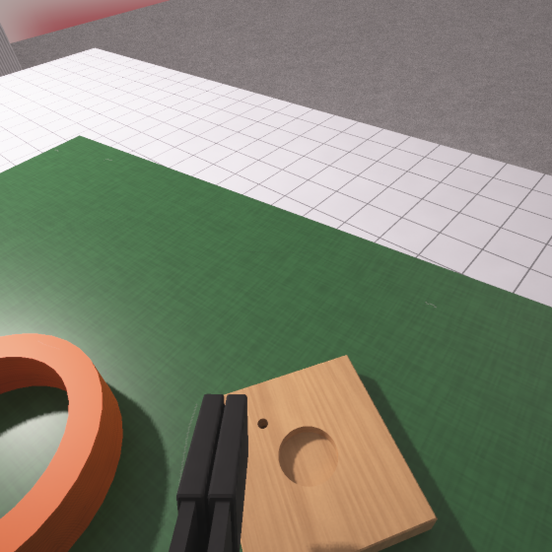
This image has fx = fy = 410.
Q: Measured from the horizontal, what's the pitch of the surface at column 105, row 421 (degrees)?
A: 90
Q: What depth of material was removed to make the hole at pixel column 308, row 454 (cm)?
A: 0.5
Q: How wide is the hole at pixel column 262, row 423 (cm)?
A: 0.4
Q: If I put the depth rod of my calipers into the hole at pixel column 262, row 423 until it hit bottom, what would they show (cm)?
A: 0.6
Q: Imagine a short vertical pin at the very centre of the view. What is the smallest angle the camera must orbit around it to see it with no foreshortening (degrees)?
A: 44
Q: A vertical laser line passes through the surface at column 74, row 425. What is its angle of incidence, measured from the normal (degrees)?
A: 0
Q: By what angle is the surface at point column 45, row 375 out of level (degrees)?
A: 90
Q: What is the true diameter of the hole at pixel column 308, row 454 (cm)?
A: 2.2
